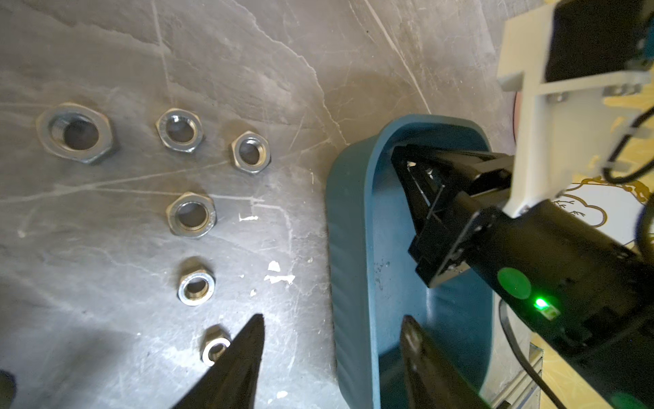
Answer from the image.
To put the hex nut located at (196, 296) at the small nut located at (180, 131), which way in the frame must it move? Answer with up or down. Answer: up
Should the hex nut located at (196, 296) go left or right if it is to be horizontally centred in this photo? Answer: right
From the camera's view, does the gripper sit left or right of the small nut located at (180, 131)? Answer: right
